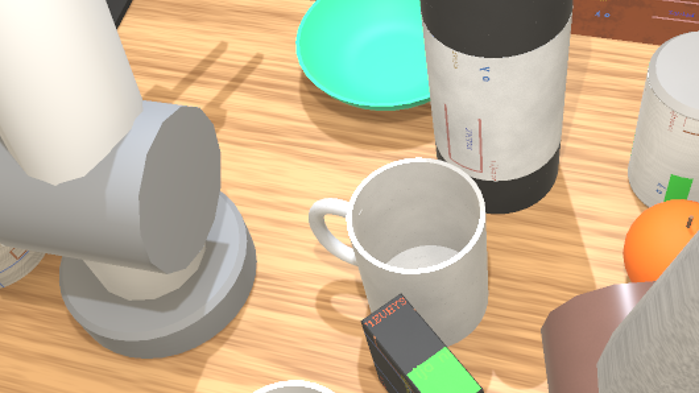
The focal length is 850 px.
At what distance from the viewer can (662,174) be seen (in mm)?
537

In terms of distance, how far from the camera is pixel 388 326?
1.509 feet

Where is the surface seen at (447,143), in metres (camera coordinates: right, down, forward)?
(0.065, -0.035, 0.556)

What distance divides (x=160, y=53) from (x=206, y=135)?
0.25 m

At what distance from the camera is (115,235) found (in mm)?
463

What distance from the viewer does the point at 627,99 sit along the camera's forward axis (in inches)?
24.98

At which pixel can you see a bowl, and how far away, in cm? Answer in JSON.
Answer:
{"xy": [367, 42], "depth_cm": 70.4}

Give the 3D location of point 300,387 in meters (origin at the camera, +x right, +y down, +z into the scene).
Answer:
(-0.025, 0.099, 0.439)

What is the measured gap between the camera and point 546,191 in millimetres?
593

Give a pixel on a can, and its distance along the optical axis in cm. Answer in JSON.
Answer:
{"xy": [698, 118], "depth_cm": 48.3}

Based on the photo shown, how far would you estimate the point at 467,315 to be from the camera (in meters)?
0.52

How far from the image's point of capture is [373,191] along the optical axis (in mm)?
514

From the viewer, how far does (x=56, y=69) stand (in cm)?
41.5
